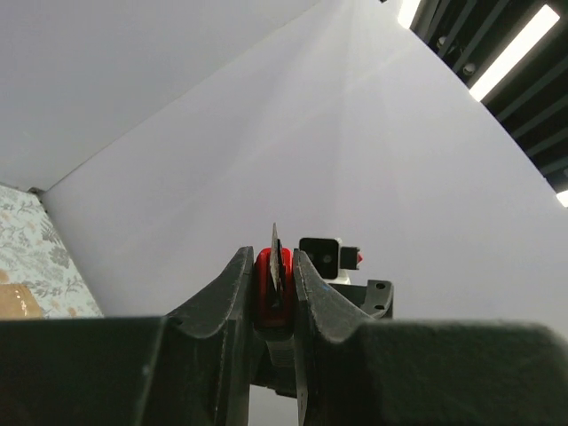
Question: whether the surface at (414,335) is farther from the viewer than the surface at (94,304)
Write 1 for yes and 0 for no.
Answer: 0

Question: What's the depth to the surface at (270,35)?
Answer: 34.6 inches

Question: What's the depth of the surface at (251,406) in this frame?
Answer: 28.5 inches

Question: Under 40 inches from the camera, the surface at (20,224)? Write 1 for yes and 0 for no.
Answer: 1

Question: How much depth separates the surface at (233,272) from the surface at (99,23)?
Answer: 19.2 inches

